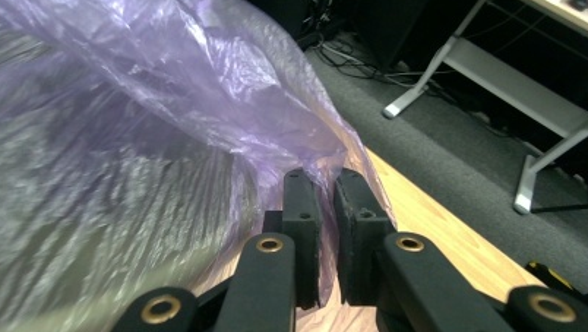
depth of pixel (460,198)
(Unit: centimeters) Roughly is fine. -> 144 cm
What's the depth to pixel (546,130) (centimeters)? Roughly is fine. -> 176 cm
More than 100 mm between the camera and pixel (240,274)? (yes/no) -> no
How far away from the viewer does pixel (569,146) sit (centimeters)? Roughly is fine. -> 156 cm
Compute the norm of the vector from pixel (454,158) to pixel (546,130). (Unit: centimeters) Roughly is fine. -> 63 cm
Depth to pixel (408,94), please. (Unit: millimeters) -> 1812 mm
